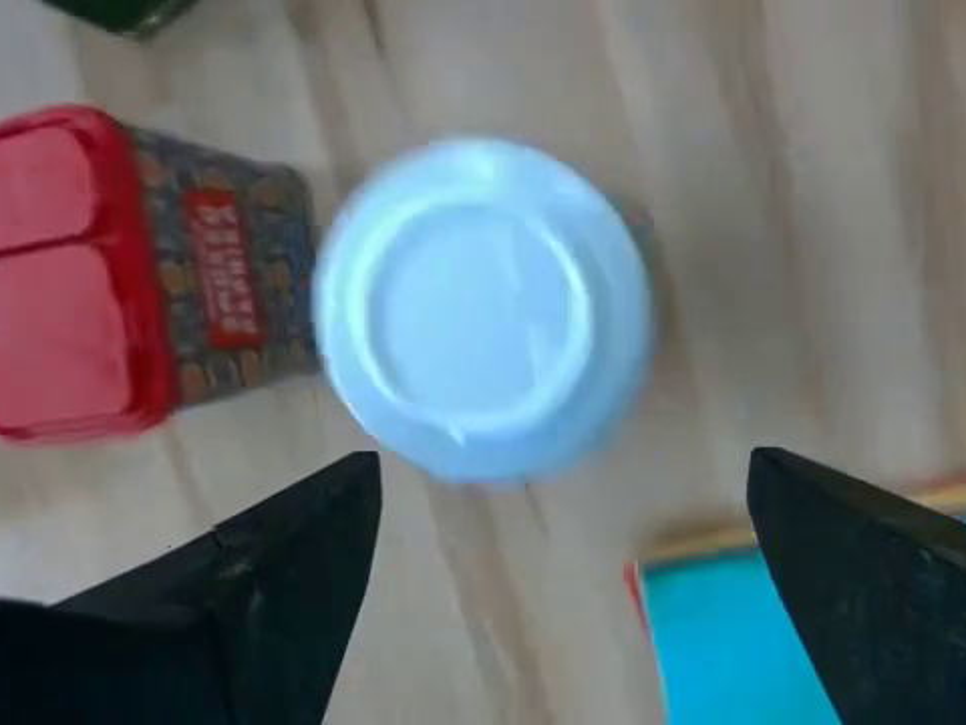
**Question:** Please report the left/right offset of the small white-lidded spice jar at (484, 309) from the gripper.
**Answer:** Left: 0.5 inches.

**Question:** How far away along the pointing direction is the small white-lidded spice jar at (484, 309) from the gripper fingertips?
**Answer:** 0.6 inches.

**Question:** How much should the end effector move right or left, up or down, and forward or back to get to the teal cloth at (735, 641)?
a: left: 2.1 inches, up: 2.9 inches, forward: 1.7 inches
b: right: 2.1 inches, up: 2.9 inches, forward: 1.7 inches
c: right: 2.1 inches, down: 2.9 inches, forward: 1.7 inches
d: left: 2.1 inches, down: 2.9 inches, forward: 1.7 inches
**Answer:** c

**Question:** Looking at the image, how far left or right of the fingertips is the red-lidded rectangular spice tin at (51, 272)?
a: left: 3.8 inches
b: right: 3.8 inches
**Answer:** a

